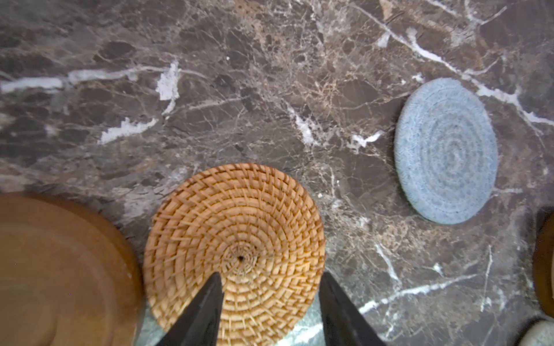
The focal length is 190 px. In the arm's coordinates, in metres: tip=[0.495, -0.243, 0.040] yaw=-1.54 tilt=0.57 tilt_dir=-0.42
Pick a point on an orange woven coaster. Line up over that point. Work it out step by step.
Orange woven coaster: at (234, 221)
Going straight down, the gripper lands at: (257, 265)
Error right in the image ~ -0.014 m
Error up in the image ~ 0.025 m
Image right, in the arm's axes = (cos(yaw), sin(yaw)) = (cos(-1.54), sin(-1.54)) = (0.031, -1.000)
Image up, in the arm's axes = (-sin(yaw), cos(yaw)) = (1.000, 0.031)
Move = error right * image right + error up * image up = -0.014 * (0.031, -1.000) + 0.025 * (1.000, 0.031) = (0.025, 0.015) m
Target = tip + move = (0.495, -0.243) + (0.025, 0.015) = (0.520, -0.228) m
Distance to move = sqrt(0.025**2 + 0.015**2) = 0.029 m
Lined up to begin with (within 0.02 m)? 0.029 >= 0.02, so no
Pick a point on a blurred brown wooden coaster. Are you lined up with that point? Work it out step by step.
Blurred brown wooden coaster: at (60, 270)
Going straight down, the gripper lands at: (257, 265)
Error right in the image ~ -0.093 m
Error up in the image ~ 0.010 m, ignoring height (the point only appears below the landing spot because of the viewpoint)
Image right, in the arm's axes = (cos(yaw), sin(yaw)) = (cos(-1.54), sin(-1.54)) = (0.031, -1.000)
Image up, in the arm's axes = (-sin(yaw), cos(yaw)) = (1.000, 0.031)
Move = error right * image right + error up * image up = -0.093 * (0.031, -1.000) + 0.010 * (1.000, 0.031) = (0.007, 0.093) m
Target = tip + move = (0.495, -0.243) + (0.007, 0.093) = (0.502, -0.150) m
Distance to move = sqrt(0.007**2 + 0.093**2) = 0.093 m
Lined up (within 0.02 m)? 0.093 >= 0.02, so no
